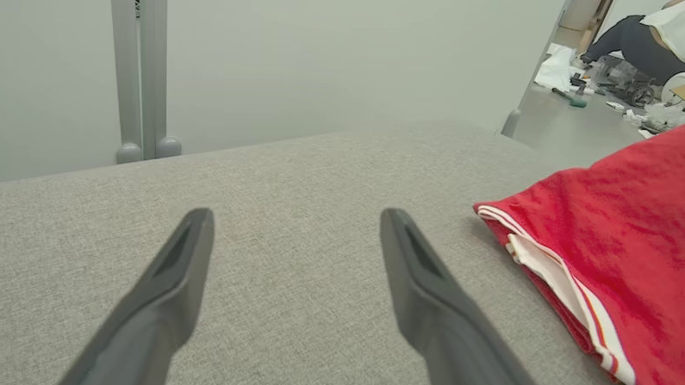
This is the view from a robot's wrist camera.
Can you tell me which is farther away, the surface at x=303, y=125 or the grey post at x=138, y=31? Answer: the surface at x=303, y=125
does the surface at x=482, y=46 exceed 200 centimetres in distance from the camera Answer: no
Which one is closer up, the surface at x=437, y=176 or the surface at x=327, y=211? Answer: the surface at x=327, y=211
please estimate depth for the surface at x=570, y=69
I need it in cm. Answer: approximately 286.3 centimetres
Quick one: depth of the surface at x=409, y=316? I need it in cm. Answer: approximately 8.3 centimetres
